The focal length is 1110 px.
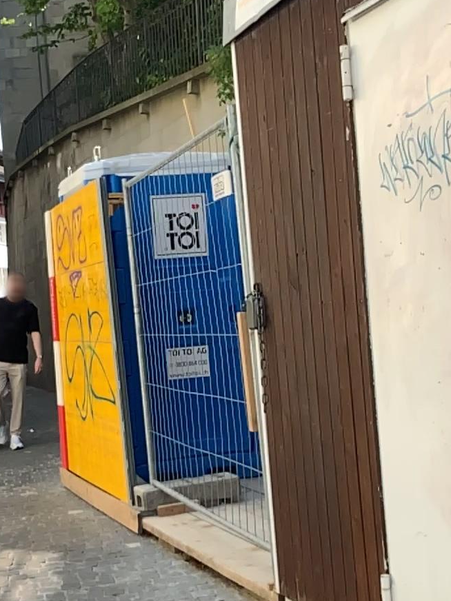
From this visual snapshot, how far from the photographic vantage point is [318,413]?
3.84 metres

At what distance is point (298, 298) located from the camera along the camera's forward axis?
3.90m

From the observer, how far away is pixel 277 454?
404 centimetres

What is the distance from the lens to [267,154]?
4.17m

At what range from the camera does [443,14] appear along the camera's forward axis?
300 centimetres

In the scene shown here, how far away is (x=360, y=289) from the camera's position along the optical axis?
11.8 ft

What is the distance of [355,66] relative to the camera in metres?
3.49

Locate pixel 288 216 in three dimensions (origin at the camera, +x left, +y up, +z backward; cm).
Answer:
(-22, 30, -396)

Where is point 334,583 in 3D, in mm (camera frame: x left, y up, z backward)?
(-388, -1004, -3913)

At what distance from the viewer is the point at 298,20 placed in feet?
12.7

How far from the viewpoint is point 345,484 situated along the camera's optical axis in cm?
379
